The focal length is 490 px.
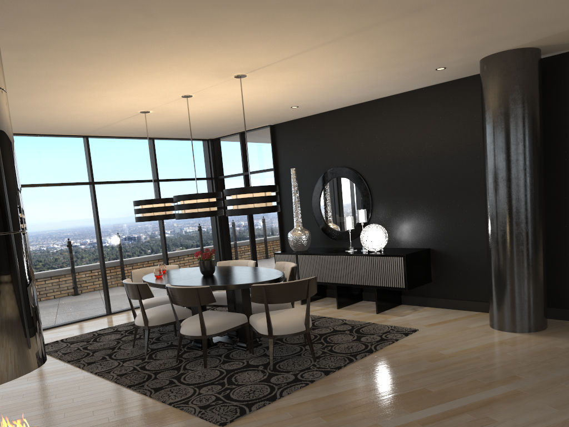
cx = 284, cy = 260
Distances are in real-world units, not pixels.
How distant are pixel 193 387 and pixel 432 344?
2.32 m

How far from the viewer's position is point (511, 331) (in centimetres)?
496

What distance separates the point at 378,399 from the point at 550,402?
115cm

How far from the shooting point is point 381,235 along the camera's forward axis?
20.1 feet

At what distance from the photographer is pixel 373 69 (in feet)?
16.0

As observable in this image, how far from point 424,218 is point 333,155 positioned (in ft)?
5.51

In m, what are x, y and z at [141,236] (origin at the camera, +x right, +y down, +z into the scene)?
(-2.33, -0.39, 8.00)

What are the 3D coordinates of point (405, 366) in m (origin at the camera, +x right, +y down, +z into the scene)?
(1.05, 0.92, 4.28)

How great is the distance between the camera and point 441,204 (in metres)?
6.02

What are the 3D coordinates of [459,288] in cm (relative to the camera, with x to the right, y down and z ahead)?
(215, 35, 601)

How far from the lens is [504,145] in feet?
15.6

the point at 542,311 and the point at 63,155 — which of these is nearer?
the point at 542,311

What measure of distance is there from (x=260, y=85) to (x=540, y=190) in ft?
9.84

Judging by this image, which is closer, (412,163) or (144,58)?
(144,58)

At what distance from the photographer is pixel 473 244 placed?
582 cm

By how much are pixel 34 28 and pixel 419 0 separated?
8.13 ft

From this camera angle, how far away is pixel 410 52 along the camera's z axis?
14.5 feet

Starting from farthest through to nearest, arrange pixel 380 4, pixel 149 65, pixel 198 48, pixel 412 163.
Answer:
pixel 412 163 > pixel 149 65 > pixel 198 48 > pixel 380 4

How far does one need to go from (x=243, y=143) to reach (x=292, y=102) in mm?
2322

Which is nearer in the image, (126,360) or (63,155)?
(126,360)

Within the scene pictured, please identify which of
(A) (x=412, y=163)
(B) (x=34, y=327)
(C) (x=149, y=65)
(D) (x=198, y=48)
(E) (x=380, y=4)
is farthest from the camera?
(A) (x=412, y=163)

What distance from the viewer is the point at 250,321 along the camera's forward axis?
4.84 m

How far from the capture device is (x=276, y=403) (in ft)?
12.2
